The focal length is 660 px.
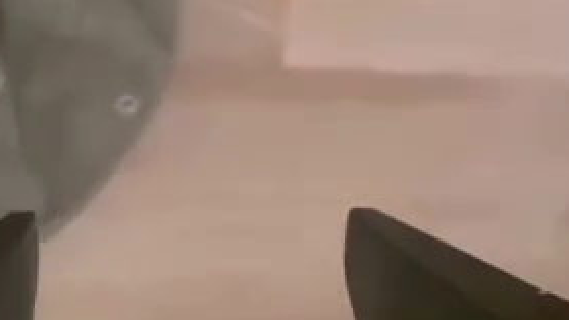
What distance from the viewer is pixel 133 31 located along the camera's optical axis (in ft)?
0.733

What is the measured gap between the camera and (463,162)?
35.8 cm

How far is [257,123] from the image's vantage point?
0.296 m

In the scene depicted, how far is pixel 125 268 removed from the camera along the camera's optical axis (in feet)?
0.917

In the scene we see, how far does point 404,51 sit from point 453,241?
105 mm

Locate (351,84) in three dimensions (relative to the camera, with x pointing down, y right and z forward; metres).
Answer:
(-0.035, 0.029, 0.316)

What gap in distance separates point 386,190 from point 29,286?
10.26 inches

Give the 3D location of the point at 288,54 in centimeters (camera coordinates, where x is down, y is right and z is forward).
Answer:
(-4.7, 0.1, 29.6)

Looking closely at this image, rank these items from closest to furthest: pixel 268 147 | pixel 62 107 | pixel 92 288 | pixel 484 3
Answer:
pixel 62 107 → pixel 92 288 → pixel 268 147 → pixel 484 3

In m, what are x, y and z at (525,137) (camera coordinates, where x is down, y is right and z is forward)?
(-0.012, 0.120, 0.375)

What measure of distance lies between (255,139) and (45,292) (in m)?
0.112

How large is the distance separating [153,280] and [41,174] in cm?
8.0

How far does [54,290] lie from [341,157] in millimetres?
144

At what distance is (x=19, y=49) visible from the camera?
0.203 m

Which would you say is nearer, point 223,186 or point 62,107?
point 62,107

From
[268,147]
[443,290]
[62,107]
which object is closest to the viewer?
[443,290]

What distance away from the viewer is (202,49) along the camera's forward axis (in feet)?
0.903

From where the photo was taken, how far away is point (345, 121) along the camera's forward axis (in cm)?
31.8

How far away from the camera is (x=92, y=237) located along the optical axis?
0.883 feet

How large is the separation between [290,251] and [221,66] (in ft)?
0.312

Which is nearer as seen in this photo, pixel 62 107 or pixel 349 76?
pixel 62 107

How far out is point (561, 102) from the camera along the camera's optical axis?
0.382 m

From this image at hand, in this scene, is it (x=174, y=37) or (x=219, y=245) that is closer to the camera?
(x=174, y=37)
